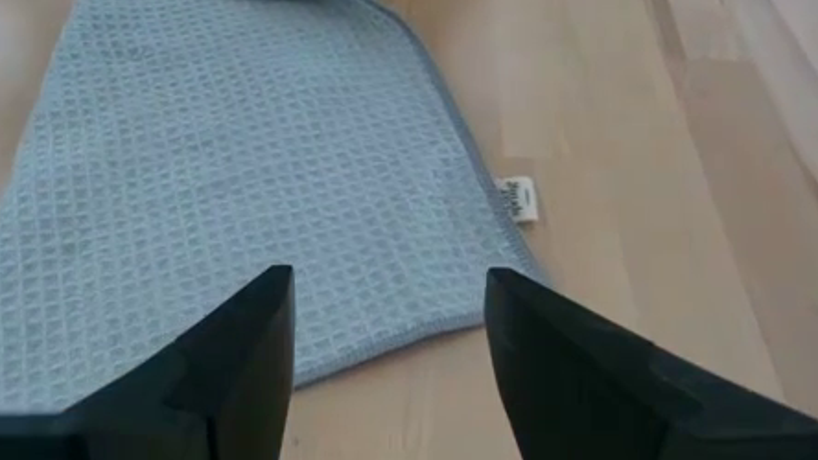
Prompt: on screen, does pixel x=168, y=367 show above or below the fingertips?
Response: below

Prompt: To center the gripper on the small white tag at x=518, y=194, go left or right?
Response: right

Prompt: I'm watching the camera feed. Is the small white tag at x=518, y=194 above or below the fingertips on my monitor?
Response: above

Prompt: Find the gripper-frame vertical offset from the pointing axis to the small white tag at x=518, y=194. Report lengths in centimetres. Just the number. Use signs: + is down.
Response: 3.5

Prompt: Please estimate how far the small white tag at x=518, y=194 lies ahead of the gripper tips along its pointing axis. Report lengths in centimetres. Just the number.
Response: 16.3

